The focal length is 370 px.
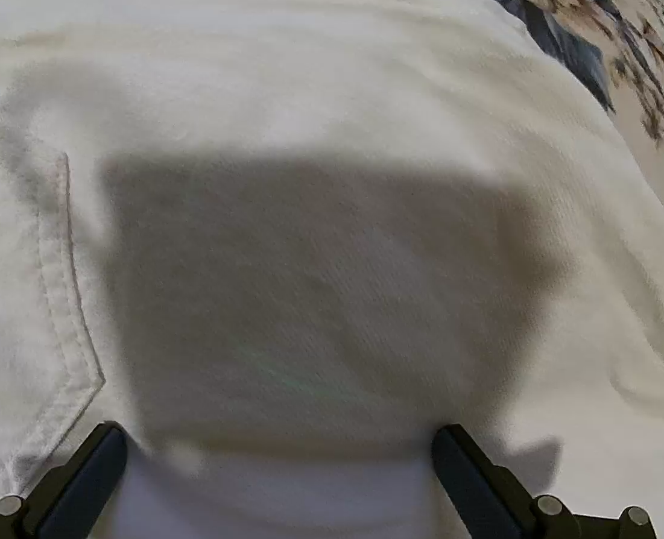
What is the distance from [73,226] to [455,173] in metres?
0.114

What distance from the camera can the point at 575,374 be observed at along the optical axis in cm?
10.7

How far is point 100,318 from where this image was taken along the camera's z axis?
0.087 metres

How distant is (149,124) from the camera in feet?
0.301

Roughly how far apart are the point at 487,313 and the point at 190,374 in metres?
0.086

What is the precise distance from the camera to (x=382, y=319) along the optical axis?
0.096 m

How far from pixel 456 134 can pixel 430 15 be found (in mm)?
50

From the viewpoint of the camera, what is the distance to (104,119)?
0.295 feet

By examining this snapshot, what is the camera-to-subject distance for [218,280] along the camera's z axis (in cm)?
9.3

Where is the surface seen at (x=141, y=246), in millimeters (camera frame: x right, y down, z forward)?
(-51, -7, 91)

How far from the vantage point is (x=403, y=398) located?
0.096 meters

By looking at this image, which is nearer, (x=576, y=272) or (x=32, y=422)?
(x=32, y=422)

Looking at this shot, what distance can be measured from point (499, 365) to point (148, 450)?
0.107m

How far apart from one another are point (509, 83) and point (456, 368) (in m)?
0.103

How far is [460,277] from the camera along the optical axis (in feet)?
0.334

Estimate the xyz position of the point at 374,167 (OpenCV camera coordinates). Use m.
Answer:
(0.012, -0.029, 0.100)

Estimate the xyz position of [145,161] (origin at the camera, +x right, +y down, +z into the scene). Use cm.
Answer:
(-5.1, -3.2, 9.2)

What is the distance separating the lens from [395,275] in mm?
98

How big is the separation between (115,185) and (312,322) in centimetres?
6.8

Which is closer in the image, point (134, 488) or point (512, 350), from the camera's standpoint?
point (134, 488)
